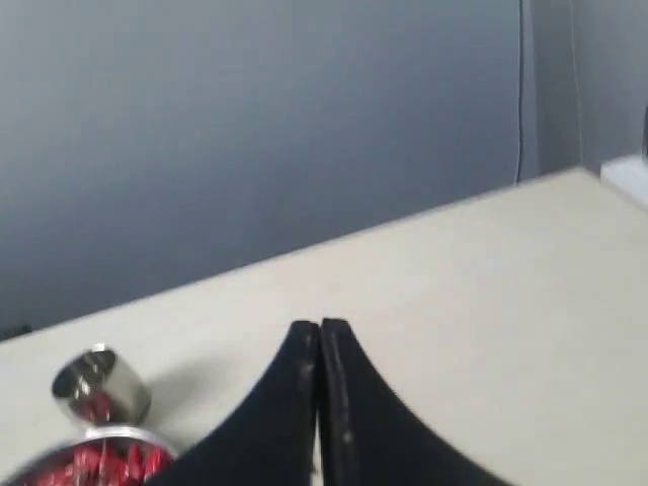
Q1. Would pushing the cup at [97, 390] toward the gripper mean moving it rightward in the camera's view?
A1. yes

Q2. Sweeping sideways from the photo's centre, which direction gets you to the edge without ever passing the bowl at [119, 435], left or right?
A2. right

